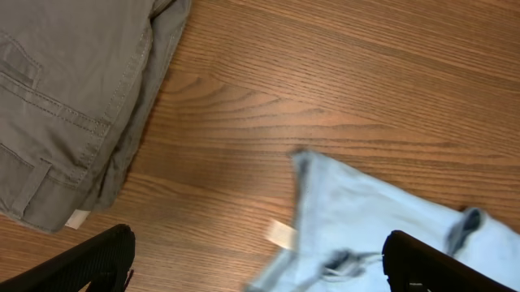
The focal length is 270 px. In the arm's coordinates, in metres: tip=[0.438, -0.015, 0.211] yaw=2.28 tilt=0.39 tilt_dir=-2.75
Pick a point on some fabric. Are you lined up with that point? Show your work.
Fabric: at (87, 49)
Spot straight below the gripper: (236, 159)
Error right in the picture: about -0.116 m
Error up in the picture: about 0.097 m
Picture right, in the arm's axes = (cos(yaw), sin(yaw)) = (cos(2.28), sin(2.28)) = (-0.651, 0.759)
Picture up, in the arm's axes = (-sin(yaw), cos(yaw)) = (-0.759, -0.651)
Move = error right * picture right + error up * picture up = -0.116 * (-0.651, 0.759) + 0.097 * (-0.759, -0.651) = (0.002, -0.151) m
New position = tip + move = (0.438, -0.015) + (0.002, -0.151) = (0.440, -0.166) m
Length of the move = sqrt(0.002^2 + (-0.151)^2) = 0.151 m
Lined up (within 0.02 m)? 0.151 >= 0.02, so no
